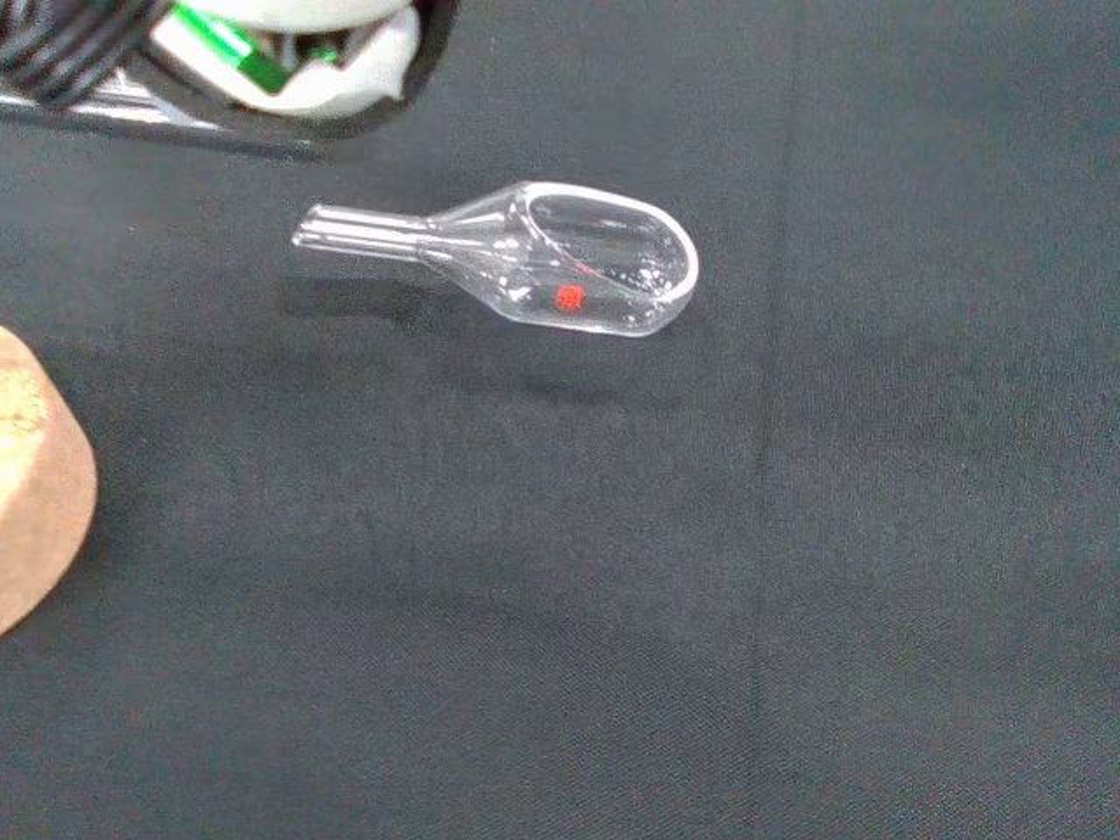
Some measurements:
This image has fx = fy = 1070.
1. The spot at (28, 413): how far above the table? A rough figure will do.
approx. 1 inch
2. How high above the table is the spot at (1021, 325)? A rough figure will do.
approx. 0 inches
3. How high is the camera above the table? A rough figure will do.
approx. 8 inches
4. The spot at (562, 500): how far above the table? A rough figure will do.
approx. 0 inches
